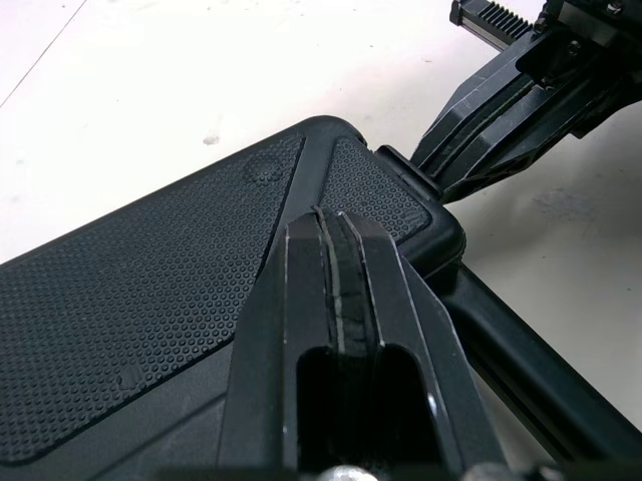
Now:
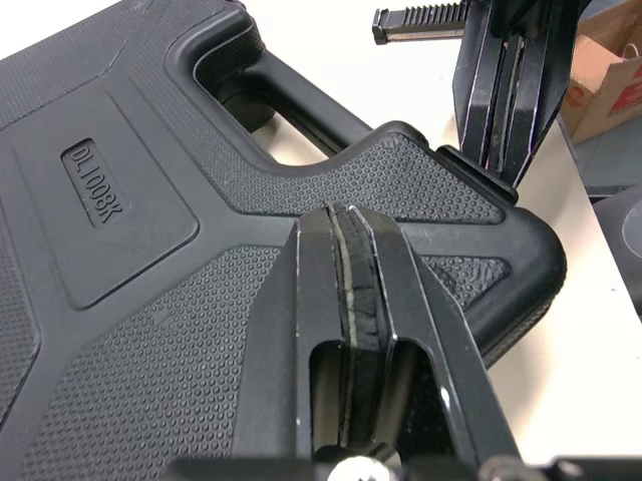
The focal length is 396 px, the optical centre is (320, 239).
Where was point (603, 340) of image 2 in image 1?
out of view
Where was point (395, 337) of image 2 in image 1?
on the gripper
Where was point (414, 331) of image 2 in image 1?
on the gripper
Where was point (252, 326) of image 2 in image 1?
on the gripper
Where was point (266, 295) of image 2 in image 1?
on the gripper
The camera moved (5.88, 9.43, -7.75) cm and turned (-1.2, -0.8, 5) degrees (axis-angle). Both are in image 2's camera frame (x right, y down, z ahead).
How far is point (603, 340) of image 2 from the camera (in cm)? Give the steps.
In image 1: out of view, so can't triangulate
Depth ≈ 13.9 cm
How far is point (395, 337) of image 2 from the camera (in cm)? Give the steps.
In image 1: it moves with the camera, so can't triangulate
Depth ≈ 5.5 cm
